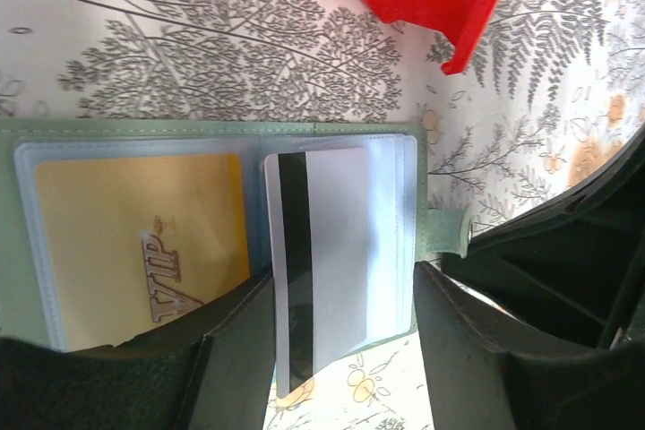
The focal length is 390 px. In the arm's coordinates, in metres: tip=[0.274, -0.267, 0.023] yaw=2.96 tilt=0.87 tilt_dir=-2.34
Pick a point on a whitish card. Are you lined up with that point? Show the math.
Whitish card: at (333, 242)
Going straight down, the gripper lands at: (342, 263)
Offset right in the image ~ -0.004 m
Offset up in the image ~ 0.009 m
Image right, in the arm's axes = (cos(yaw), sin(yaw)) = (cos(2.96), sin(2.96)) = (-0.984, 0.181)
Image up, in the arm's axes = (-sin(yaw), cos(yaw)) = (-0.181, -0.984)
Move = offset right * image right + offset up * image up = -0.004 * (-0.984, 0.181) + 0.009 * (-0.181, -0.984) = (0.002, -0.010) m
New position = tip + move = (0.274, -0.267) + (0.002, -0.010) = (0.276, -0.277) m
Length of the move = sqrt(0.002**2 + (-0.010)**2) = 0.010 m
Lined up (within 0.02 m)? 0.010 < 0.02, so yes
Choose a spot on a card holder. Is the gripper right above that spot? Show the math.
Card holder: at (153, 130)
Going straight down, the gripper lands at: (342, 263)
Offset right in the image ~ -0.062 m
Offset up in the image ~ 0.051 m
Image right, in the arm's axes = (cos(yaw), sin(yaw)) = (cos(2.96), sin(2.96)) = (-0.984, 0.181)
Image up, in the arm's axes = (-sin(yaw), cos(yaw)) = (-0.181, -0.984)
Move = offset right * image right + offset up * image up = -0.062 * (-0.984, 0.181) + 0.051 * (-0.181, -0.984) = (0.052, -0.061) m
New position = tip + move = (0.274, -0.267) + (0.052, -0.061) = (0.326, -0.328) m
Length of the move = sqrt(0.052**2 + (-0.061)**2) = 0.080 m
Lined up (within 0.02 m)? 0.080 >= 0.02, so no
